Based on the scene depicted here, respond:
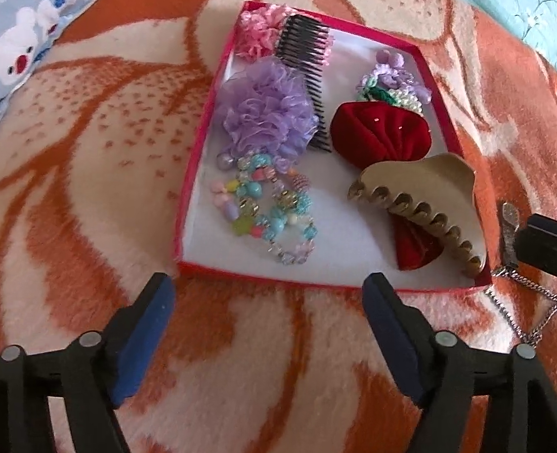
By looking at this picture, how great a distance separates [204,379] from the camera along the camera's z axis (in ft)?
0.467

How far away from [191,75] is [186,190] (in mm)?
139

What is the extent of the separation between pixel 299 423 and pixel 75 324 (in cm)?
13.3

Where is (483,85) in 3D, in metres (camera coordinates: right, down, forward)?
(0.318, -0.204, 0.351)

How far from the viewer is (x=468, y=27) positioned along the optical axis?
0.352 meters

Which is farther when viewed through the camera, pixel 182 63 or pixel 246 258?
pixel 182 63

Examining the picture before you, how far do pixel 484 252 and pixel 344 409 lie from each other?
143 mm

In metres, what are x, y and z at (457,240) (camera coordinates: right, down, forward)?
(0.121, 0.012, 0.181)

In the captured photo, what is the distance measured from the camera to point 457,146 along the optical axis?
0.230 metres

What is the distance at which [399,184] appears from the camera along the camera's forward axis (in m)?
0.179

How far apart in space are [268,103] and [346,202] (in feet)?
0.286

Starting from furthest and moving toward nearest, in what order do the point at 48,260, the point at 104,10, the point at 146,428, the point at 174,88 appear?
the point at 104,10 → the point at 174,88 → the point at 48,260 → the point at 146,428

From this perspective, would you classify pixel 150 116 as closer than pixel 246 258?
No

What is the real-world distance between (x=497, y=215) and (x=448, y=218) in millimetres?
152

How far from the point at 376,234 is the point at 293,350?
0.098 m

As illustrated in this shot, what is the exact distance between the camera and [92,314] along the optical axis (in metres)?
0.142

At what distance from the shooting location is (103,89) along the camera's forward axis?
0.692ft

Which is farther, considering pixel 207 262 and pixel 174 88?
pixel 174 88

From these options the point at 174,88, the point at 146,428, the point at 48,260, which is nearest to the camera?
the point at 146,428

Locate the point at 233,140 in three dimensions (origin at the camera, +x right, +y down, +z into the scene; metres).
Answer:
(-0.030, -0.057, 0.196)

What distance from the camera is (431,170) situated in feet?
0.594

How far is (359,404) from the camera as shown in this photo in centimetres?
14.9

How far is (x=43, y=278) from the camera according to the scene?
14.1 centimetres
